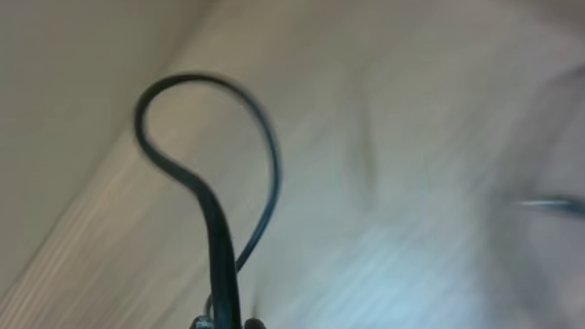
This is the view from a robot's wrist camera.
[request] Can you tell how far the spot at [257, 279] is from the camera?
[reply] 378 mm
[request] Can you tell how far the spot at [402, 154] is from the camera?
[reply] 359 mm
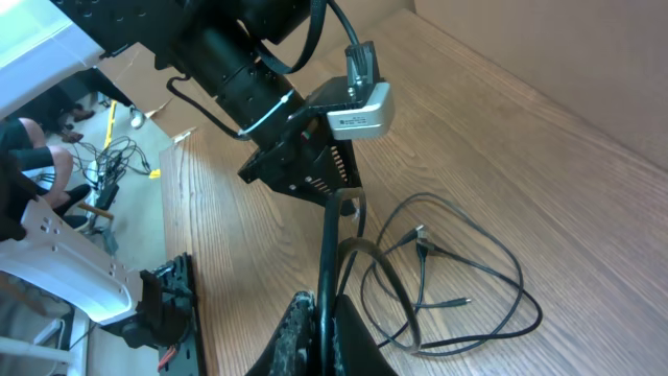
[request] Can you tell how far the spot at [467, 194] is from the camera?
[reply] 559 mm
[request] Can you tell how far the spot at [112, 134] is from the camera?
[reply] 2920 mm
